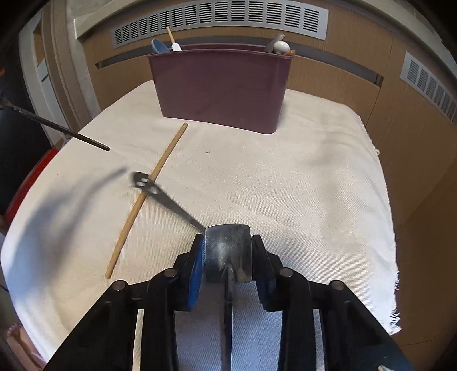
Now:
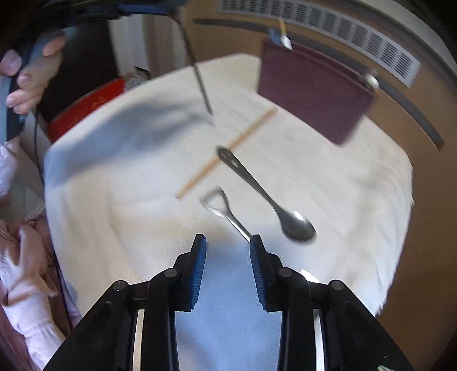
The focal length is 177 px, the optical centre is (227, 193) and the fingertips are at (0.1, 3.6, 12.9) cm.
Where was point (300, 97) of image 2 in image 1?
[206, 100]
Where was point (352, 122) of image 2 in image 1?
[276, 100]
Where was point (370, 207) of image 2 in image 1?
[335, 185]
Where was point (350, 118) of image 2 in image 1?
[272, 97]
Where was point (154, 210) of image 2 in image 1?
[92, 296]
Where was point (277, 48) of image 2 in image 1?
[162, 58]
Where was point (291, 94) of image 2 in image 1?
[198, 101]
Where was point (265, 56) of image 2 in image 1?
[154, 72]
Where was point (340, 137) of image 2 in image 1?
[268, 123]
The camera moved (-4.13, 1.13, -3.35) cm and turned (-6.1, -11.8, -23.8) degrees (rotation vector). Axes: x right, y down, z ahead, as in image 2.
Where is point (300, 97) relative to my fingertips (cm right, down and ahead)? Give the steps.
Same point in image 1: (206, 100)
Lens distortion: too large to triangulate
Estimated depth ~ 20.9 cm
Right of the camera ~ 10.4 cm
Down from the camera ~ -13.7 cm
Offset = (right, down, depth) - fingertips = (10.4, -13.7, 20.9) - (0.1, 3.6, 12.9) = (10.3, -17.3, 8.0) cm
Between the fingers? no
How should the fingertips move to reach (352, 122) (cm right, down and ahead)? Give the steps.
Same point in image 1: (276, 100)
Lens distortion: too large to triangulate
Estimated depth ~ 17.1 cm
Right of the camera ~ 16.0 cm
Down from the camera ~ -9.2 cm
Offset = (right, down, depth) - fingertips = (16.0, -9.2, 17.1) - (0.1, 3.6, 12.9) = (15.9, -12.8, 4.2) cm
Between the fingers? no
